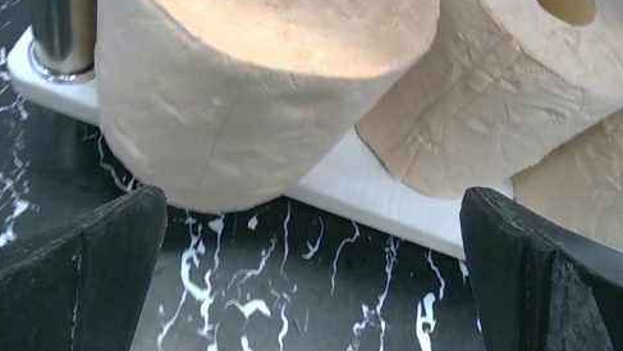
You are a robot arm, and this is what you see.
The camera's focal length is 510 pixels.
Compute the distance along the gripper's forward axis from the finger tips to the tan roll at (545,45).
6.6 centimetres
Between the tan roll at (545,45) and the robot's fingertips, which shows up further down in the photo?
the robot's fingertips
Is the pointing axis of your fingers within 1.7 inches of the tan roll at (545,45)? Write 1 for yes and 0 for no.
0
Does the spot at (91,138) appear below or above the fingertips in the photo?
above
